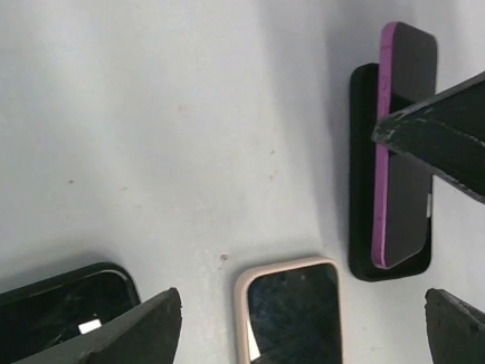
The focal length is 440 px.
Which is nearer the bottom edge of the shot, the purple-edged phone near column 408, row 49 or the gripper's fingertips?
The gripper's fingertips are nearer the bottom of the shot than the purple-edged phone near column 408, row 49.

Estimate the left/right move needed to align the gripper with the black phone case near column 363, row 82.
Compared with the fingertips, the black phone case near column 363, row 82 sits off to the side by 4.1 centimetres to the right.

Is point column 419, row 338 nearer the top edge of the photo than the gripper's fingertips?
No.

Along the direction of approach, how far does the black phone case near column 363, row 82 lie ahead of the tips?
Along the tool axis, the black phone case near column 363, row 82 sits beyond the tool tip by 19.2 centimetres.

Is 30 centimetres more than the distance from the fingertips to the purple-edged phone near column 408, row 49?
yes

